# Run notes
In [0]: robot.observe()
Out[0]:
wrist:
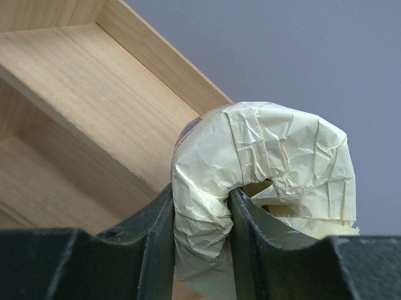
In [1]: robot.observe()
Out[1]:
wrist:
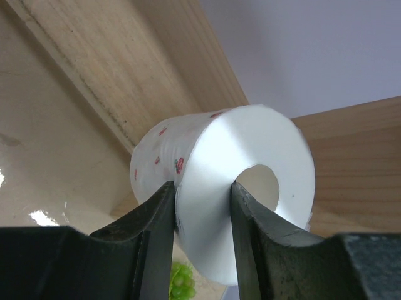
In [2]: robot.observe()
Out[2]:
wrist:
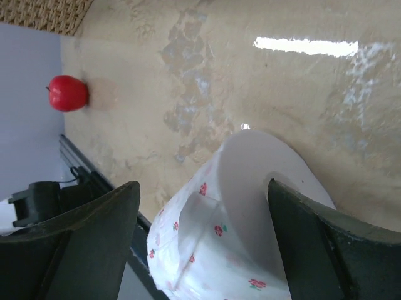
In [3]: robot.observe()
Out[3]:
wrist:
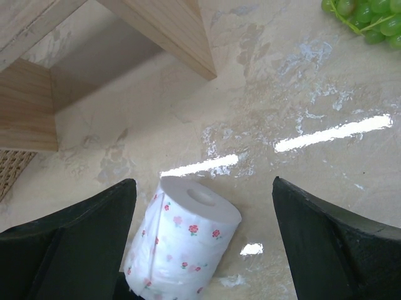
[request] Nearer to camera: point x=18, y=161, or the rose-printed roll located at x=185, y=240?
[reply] The rose-printed roll located at x=185, y=240
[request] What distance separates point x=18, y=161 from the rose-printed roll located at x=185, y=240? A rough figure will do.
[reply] 50 centimeters
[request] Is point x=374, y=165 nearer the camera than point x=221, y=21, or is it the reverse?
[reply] Point x=374, y=165
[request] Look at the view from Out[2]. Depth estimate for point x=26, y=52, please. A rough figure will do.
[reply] 62 centimeters
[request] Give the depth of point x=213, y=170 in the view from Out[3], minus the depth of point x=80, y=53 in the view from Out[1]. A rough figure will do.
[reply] 16 centimeters
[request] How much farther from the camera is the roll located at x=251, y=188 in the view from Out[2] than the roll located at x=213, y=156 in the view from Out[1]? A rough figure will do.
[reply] 2 centimeters
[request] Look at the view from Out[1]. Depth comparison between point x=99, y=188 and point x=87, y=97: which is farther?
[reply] Point x=99, y=188
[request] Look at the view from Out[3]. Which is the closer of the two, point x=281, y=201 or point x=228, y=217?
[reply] Point x=281, y=201
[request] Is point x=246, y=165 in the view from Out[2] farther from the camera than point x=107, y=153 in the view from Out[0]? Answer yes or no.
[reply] No
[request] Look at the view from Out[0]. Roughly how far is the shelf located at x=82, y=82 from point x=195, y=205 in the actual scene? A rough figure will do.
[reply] 24 centimeters
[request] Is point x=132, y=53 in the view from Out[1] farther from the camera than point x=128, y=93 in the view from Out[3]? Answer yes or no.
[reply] No
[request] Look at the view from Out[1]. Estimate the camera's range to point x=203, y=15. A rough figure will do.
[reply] 31 centimeters
